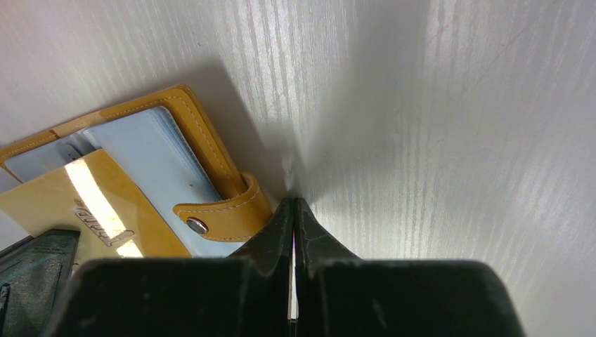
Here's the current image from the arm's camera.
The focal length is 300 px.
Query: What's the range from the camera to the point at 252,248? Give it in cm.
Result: 8.4 centimetres
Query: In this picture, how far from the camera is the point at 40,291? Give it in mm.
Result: 150 millimetres
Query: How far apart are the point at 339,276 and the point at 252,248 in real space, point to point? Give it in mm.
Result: 56 millimetres
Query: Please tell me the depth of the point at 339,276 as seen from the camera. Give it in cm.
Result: 3.2 centimetres
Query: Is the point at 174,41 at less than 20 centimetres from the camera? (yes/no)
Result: yes
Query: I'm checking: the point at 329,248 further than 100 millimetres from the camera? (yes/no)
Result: no
